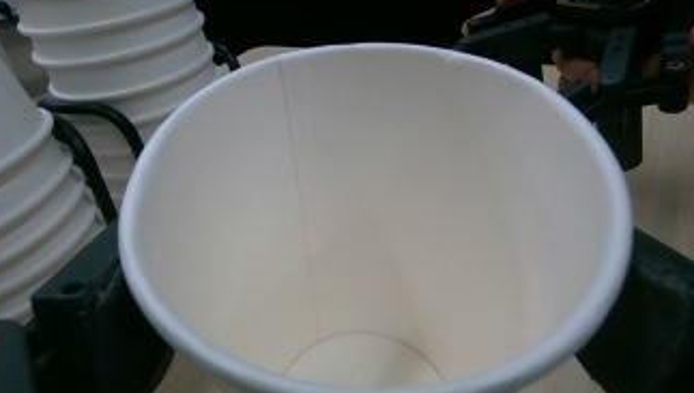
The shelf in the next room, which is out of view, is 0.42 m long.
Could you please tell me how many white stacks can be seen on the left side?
Two stacks
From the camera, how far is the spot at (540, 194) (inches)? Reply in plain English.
Measured from the camera, the spot at (540, 194) is 3.3 in away.
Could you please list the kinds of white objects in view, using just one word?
Cups
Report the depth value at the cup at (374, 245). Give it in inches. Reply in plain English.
The camera's distance to the cup at (374, 245) comes out to 5.1 in.
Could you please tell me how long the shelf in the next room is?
0.42 m
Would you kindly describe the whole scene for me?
A white cup is seen from above, open towards the camera, with dark gripper parts on either side of it. More white cups are stacked on the left, beside some black curved bars. At the upper right there is some dark mechanical equipment, and the background is dark.
